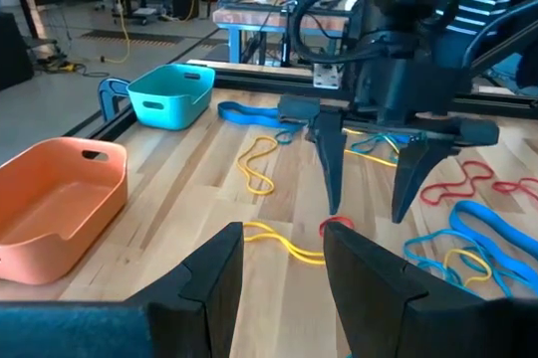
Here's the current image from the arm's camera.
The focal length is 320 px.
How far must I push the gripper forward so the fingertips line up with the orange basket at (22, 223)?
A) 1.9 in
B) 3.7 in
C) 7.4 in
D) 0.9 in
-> C) 7.4 in
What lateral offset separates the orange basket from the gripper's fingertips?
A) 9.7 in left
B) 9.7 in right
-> A) 9.7 in left
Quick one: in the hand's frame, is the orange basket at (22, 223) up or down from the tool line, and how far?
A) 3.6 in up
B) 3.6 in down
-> B) 3.6 in down
